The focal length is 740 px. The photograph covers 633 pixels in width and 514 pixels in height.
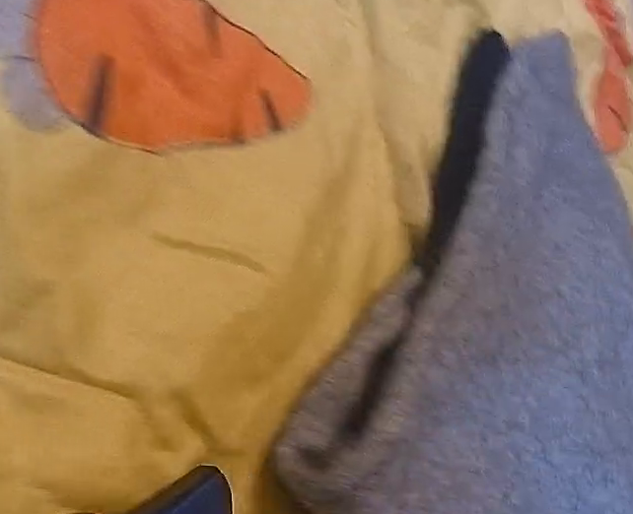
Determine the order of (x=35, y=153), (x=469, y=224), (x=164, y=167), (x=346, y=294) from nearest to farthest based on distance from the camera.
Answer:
(x=35, y=153)
(x=164, y=167)
(x=346, y=294)
(x=469, y=224)

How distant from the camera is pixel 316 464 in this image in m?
0.163

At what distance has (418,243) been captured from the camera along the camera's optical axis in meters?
0.230

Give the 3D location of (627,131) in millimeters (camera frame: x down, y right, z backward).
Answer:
(-86, 204, -457)

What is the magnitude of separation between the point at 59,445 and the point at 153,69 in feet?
0.269

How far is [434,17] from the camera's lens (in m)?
0.271

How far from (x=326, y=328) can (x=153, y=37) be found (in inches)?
3.26

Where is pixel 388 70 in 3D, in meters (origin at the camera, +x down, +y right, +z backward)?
(-0.062, 0.023, -0.240)

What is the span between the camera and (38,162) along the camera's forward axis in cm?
13.2

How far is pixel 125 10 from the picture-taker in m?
0.154

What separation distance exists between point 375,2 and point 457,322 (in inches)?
4.40

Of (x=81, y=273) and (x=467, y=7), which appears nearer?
(x=81, y=273)

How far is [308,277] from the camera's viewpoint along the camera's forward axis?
185 mm

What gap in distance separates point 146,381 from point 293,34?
0.108 meters

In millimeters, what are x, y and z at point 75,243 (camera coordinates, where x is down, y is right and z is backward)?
(-3, -46, -136)

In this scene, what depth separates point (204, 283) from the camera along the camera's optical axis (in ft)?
0.521

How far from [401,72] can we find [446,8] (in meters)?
0.054

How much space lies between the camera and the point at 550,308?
262 millimetres

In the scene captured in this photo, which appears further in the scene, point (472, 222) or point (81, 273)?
point (472, 222)

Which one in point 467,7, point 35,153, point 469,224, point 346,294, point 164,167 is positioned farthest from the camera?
point 467,7

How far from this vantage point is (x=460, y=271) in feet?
0.727

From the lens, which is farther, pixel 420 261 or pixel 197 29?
pixel 420 261

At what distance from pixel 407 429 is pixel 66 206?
0.101 meters
